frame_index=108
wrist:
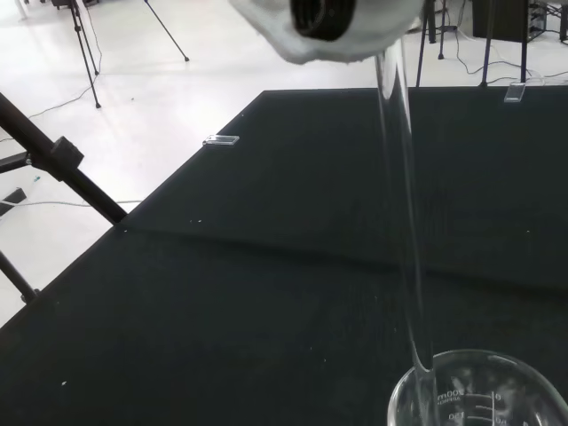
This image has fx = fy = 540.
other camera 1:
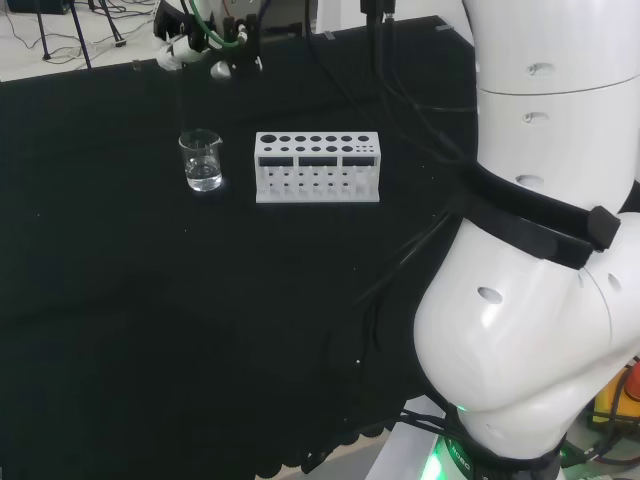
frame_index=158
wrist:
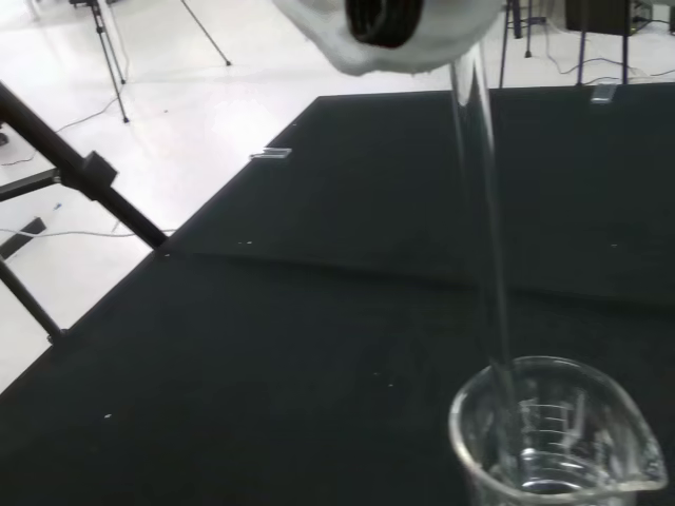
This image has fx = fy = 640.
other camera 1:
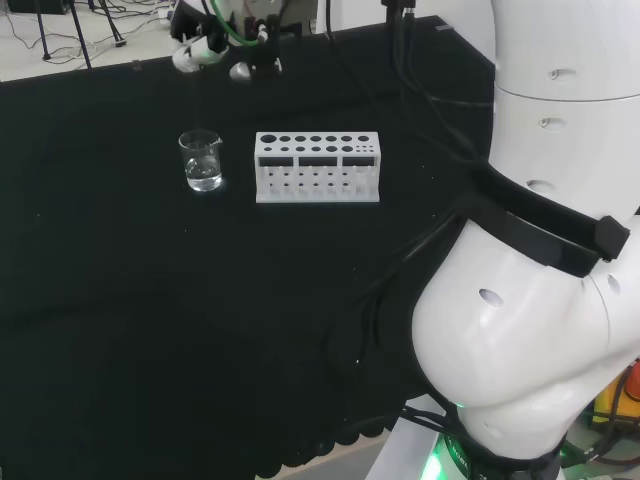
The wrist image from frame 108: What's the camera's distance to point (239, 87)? around 2.80 m
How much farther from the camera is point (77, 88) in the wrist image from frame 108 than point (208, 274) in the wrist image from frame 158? 2.70 m
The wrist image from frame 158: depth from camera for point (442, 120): around 0.69 m
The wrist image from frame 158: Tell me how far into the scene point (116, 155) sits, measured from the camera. around 2.69 m
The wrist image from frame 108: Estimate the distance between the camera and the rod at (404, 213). around 0.47 m
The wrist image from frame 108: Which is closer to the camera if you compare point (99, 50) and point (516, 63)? point (516, 63)
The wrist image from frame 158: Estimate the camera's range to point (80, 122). around 3.10 m
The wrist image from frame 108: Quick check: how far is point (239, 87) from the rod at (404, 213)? around 2.45 m
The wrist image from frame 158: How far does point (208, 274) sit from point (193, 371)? around 0.12 m
